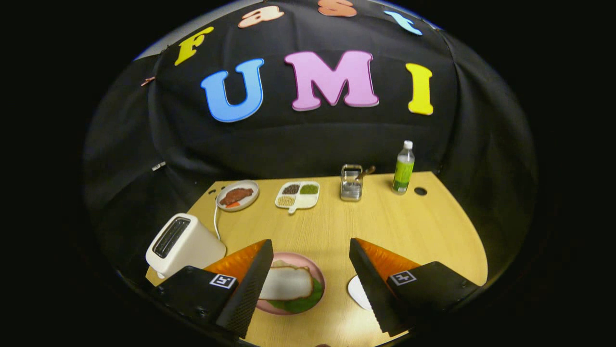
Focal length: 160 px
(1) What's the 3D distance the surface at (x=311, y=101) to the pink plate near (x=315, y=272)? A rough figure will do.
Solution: roughly 64 cm
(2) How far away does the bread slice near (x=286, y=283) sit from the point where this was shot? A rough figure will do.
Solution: roughly 26 cm
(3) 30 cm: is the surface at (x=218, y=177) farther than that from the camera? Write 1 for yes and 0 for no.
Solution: 1
